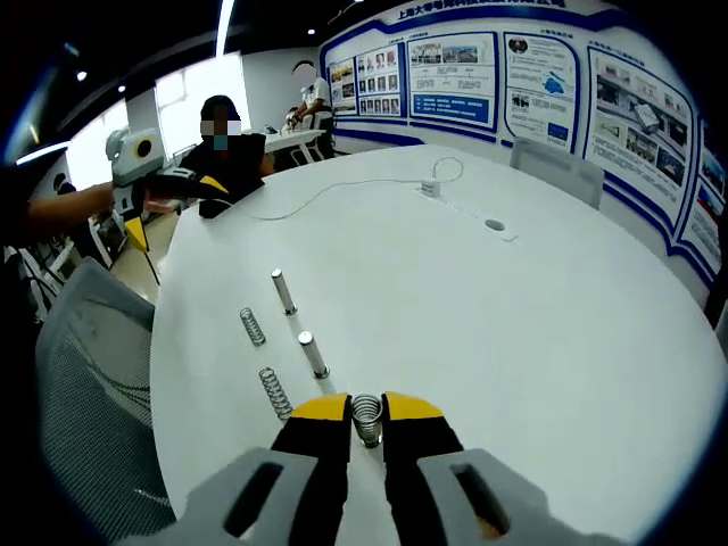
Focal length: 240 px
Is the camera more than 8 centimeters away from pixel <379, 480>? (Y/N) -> Y.
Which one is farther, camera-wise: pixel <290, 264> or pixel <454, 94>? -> pixel <454, 94>
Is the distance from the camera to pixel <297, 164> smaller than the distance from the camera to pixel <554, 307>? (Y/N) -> N.
